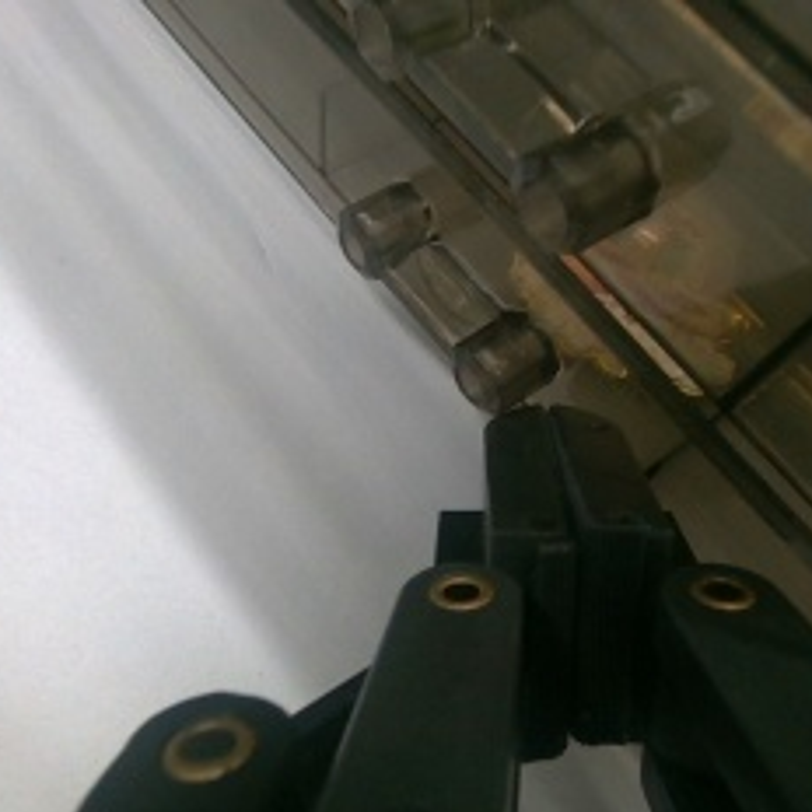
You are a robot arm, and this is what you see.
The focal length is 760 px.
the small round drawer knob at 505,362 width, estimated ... 12 millimeters
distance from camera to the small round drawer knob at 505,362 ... 88 millimeters
